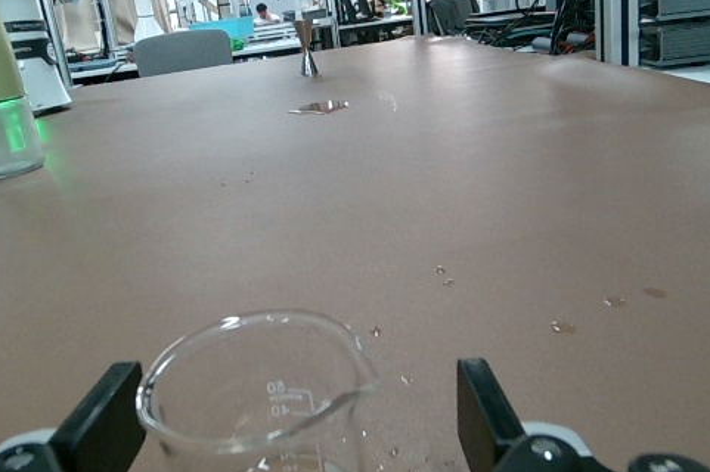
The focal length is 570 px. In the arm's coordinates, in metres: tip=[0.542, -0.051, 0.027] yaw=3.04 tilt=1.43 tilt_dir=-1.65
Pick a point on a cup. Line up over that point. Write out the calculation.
Cup: pixel (263, 425)
Where the gripper would land: (313, 439)
Gap right in the image ≈ -0.016 m
Gap up in the image ≈ 0.004 m
Image right, in the arm's axes = (cos(yaw), sin(yaw)) = (cos(3.04), sin(3.04)) = (-0.995, 0.101)
Image up, in the arm's axes = (-sin(yaw), cos(yaw)) = (-0.101, -0.995)
Move = gap right × image right + gap up × image up = -0.016 × (-0.995, 0.101) + 0.004 × (-0.101, -0.995) = (0.016, -0.006) m
Goal = tip + move = (0.542, -0.051) + (0.016, -0.006) = (0.558, -0.057) m
Length of the move = √(0.016² + (-0.006)²) = 0.017 m
Already lined up (within 0.02 m)? 0.017 < 0.02, so yes
